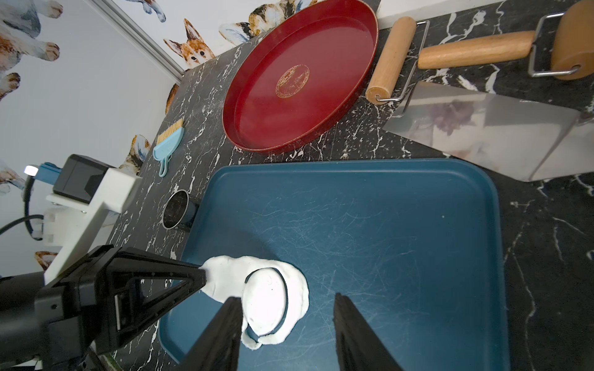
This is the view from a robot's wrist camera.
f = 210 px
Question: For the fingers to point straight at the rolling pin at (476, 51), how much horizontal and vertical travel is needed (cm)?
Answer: right: 19.2 cm, then up: 11.0 cm

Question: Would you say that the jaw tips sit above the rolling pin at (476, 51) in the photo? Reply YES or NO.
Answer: NO

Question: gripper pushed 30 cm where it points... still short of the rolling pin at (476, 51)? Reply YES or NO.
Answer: NO

